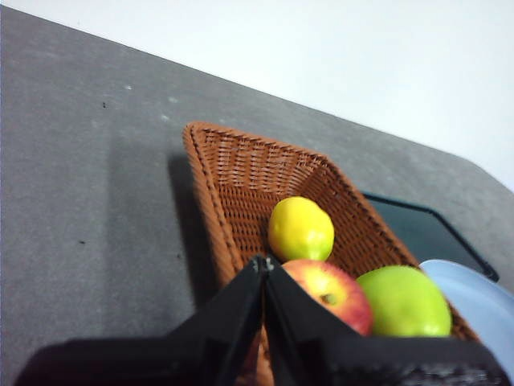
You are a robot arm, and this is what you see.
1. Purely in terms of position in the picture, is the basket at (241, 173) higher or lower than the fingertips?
Higher.
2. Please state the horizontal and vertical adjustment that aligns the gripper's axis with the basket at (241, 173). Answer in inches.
Left by 1.0 inches / down by 2.0 inches.
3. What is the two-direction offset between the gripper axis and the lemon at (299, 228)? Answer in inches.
Right by 1.2 inches / down by 2.4 inches.
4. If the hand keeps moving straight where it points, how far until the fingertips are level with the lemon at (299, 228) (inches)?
6.2 inches.
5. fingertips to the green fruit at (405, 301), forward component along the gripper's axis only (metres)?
0.089 metres.
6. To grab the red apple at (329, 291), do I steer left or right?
Right.
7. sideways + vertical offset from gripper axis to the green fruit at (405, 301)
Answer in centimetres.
Right by 9.5 centimetres / down by 8.1 centimetres.
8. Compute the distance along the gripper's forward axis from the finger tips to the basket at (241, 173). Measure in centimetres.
27.7 centimetres.
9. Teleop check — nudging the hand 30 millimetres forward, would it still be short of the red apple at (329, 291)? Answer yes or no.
Yes.
